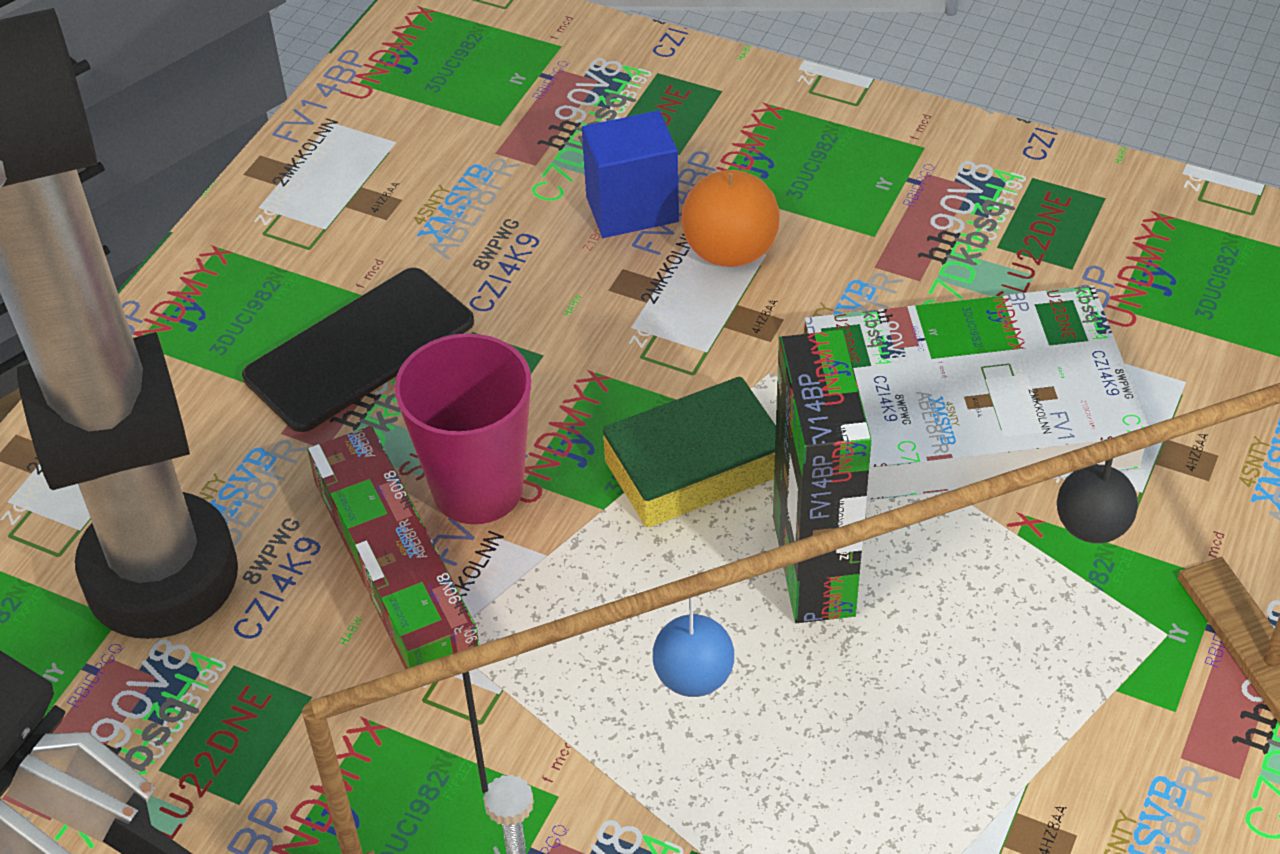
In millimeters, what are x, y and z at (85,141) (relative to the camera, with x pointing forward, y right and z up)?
(927, -254, 131)

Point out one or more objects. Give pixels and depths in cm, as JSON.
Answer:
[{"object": "book", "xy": [985, 386], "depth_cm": 133.4}, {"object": "cup", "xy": [467, 401], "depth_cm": 131.8}]

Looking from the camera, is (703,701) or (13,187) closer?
(13,187)

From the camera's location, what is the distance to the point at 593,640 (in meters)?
1.251

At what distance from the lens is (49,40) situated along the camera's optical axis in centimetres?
91.4

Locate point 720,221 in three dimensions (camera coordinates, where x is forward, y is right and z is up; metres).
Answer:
(1.417, 0.056, 0.144)

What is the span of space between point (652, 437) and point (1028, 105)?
1843 mm

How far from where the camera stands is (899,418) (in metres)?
1.318

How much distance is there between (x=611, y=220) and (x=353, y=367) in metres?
0.222

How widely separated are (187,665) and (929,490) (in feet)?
1.590

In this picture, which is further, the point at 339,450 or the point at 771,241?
the point at 771,241

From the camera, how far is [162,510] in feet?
3.974

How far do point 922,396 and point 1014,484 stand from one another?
14.49 inches

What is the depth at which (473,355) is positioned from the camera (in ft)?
4.239

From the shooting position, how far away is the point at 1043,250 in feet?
4.809

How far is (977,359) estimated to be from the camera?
1.350 metres

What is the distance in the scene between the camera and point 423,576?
124.1cm
